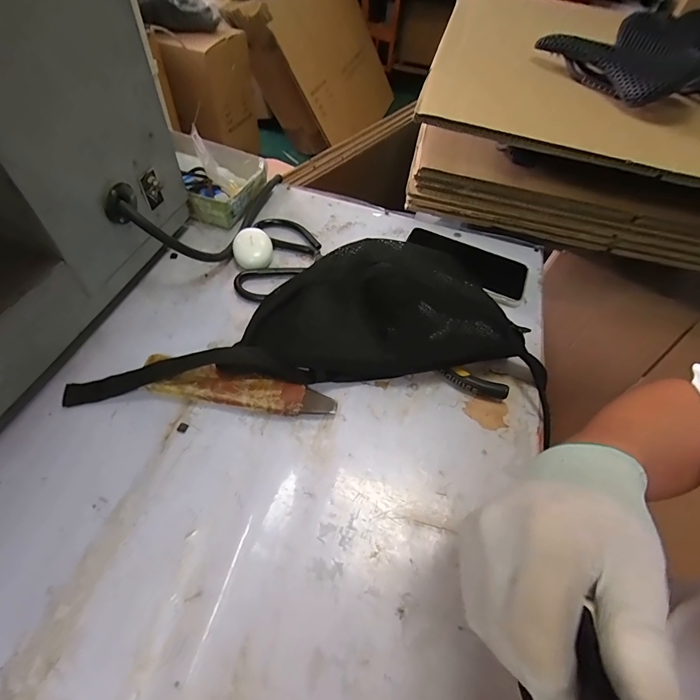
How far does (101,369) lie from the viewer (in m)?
0.377

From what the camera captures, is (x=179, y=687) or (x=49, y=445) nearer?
(x=179, y=687)

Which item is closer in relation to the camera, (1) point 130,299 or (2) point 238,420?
(2) point 238,420

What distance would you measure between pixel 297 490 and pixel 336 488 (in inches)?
1.29

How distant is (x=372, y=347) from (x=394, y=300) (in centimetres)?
5.2

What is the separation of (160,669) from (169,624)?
24 millimetres

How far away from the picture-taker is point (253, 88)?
1.926 meters

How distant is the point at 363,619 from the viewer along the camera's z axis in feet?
0.926

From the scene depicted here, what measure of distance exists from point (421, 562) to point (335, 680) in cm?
9.6

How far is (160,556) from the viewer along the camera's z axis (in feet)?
0.967

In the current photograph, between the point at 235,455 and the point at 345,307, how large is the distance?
0.171 meters

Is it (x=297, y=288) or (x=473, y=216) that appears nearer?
(x=297, y=288)

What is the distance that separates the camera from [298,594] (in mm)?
288

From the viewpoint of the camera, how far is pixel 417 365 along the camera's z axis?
38.6 cm

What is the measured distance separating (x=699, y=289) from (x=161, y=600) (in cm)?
97.9

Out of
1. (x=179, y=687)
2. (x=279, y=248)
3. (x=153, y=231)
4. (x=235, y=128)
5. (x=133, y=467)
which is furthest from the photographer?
(x=235, y=128)

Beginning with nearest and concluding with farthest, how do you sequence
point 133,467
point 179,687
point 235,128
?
point 179,687 → point 133,467 → point 235,128

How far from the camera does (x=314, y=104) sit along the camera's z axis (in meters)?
2.041

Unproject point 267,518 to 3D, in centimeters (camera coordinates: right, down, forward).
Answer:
(-6.7, 13.6, 31.3)

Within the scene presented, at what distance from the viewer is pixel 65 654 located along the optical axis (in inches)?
10.21

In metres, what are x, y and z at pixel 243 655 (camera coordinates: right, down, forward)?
(-0.073, 0.209, 0.266)

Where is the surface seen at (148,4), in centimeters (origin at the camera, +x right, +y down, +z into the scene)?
(-76.0, -131.0, 144.0)

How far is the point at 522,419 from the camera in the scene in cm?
38.1
